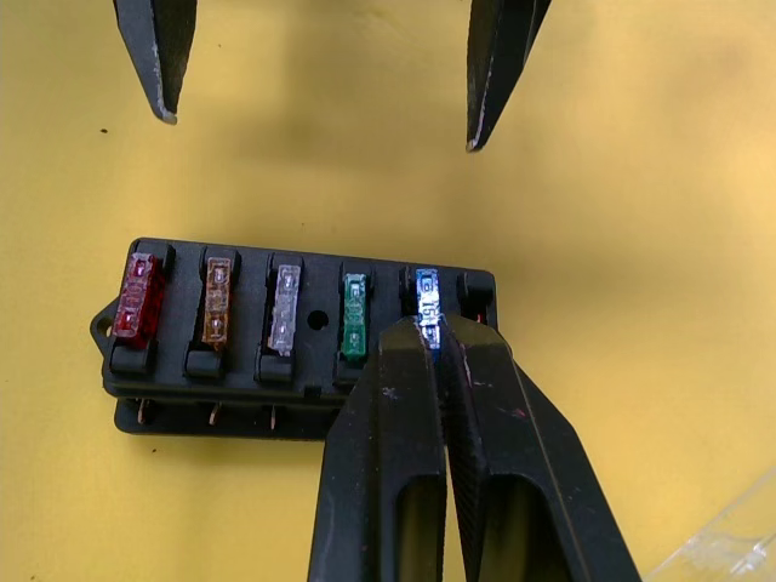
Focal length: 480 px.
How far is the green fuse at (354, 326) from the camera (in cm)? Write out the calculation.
Physical size ≈ 2.1 cm
Endpoints: (353, 360), (356, 274)
Apparent size = √((356 − 353)² + (360 − 274)²) = 86 px
Depth = focal length × physical size / apparent size = 480 × 2.1 / 86 = 11.7 cm
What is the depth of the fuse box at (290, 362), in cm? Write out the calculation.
Physical size ≈ 4.4 cm
Endpoints: (284, 436), (300, 253)
Apparent size = √((300 − 284)² + (436 − 253)²) = 184 px
Depth = focal length × physical size / apparent size = 480 × 4.4 / 184 = 11.5 cm
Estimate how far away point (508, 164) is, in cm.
15.7
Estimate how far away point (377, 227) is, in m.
0.140
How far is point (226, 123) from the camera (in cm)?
14.1
